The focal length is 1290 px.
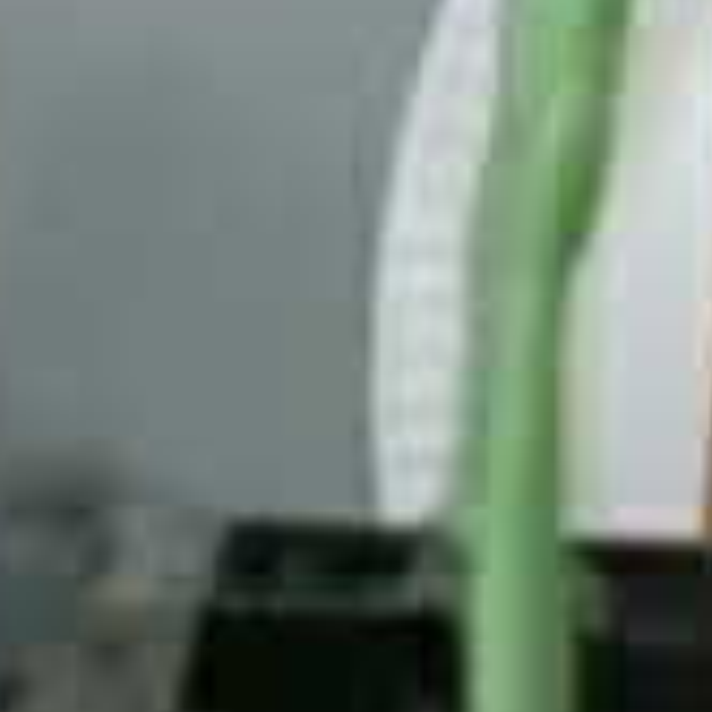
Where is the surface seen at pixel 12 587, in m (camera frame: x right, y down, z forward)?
(-0.082, 0.056, 0.316)

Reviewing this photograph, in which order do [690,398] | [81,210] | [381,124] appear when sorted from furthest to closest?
[81,210], [381,124], [690,398]

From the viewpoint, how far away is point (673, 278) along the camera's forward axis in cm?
20.0

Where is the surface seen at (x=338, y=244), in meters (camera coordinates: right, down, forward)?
(-0.003, -0.022, 0.262)

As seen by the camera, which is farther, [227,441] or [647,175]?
[227,441]

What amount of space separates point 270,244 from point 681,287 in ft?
0.346

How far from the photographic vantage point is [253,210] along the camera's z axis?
28.2 centimetres

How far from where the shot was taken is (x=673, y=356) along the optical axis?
20.0cm

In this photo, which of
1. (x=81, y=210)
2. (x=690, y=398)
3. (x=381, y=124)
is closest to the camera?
(x=690, y=398)

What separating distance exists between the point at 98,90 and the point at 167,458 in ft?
0.298

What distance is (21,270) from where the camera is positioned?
0.344m

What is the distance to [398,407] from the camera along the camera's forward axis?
21.9 centimetres

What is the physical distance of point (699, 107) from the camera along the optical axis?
193mm

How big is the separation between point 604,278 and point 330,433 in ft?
0.263

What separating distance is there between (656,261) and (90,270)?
0.543 ft

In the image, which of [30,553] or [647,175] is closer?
[647,175]

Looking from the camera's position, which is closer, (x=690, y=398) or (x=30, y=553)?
(x=690, y=398)

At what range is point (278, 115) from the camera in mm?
276

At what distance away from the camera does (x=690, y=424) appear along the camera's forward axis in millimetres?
196

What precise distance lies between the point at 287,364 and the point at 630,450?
9.4cm

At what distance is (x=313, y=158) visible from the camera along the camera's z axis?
0.268m

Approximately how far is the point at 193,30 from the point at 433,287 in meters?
0.112

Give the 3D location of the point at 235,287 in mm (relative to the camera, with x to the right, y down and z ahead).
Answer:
(-26, -15, 287)
